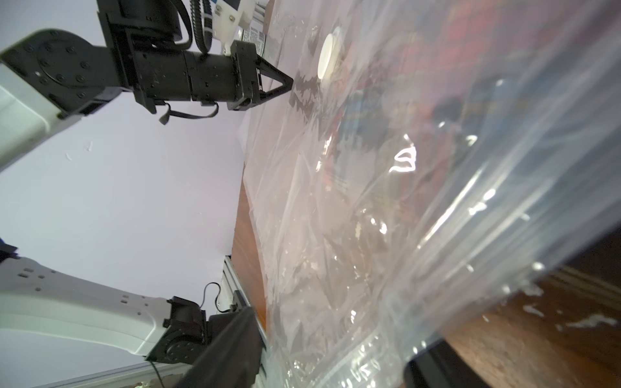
Roughly how far is pixel (550, 366) from pixel (119, 16) in the actual scene? Give it in centimeters. Reply in plain English.
Answer: A straight line from pixel (550, 366) to pixel (119, 16) would be 41.3 centimeters long.
Roughly how far is pixel (56, 98) from pixel (165, 192) in the actual scene? Give it in centimeters. Reply in plain English.
Answer: A straight line from pixel (56, 98) to pixel (165, 192) would be 43.6 centimeters long.
Roughly how far is pixel (86, 156) from pixel (163, 186) in the actual scene? Give it in centimeters. Reply in plain English.
Answer: A straight line from pixel (86, 156) to pixel (163, 186) would be 16.6 centimeters long.
Pixel (165, 192) or pixel (550, 366), which one's closer? Reply in plain English.
Answer: For pixel (550, 366) versus pixel (165, 192), closer to the camera is pixel (550, 366).
What's the z-distance of pixel (119, 16) from the camera? Give it in centimeters. Reply in plain English.
Answer: The distance between the camera and pixel (119, 16) comes out to 22.2 centimeters.
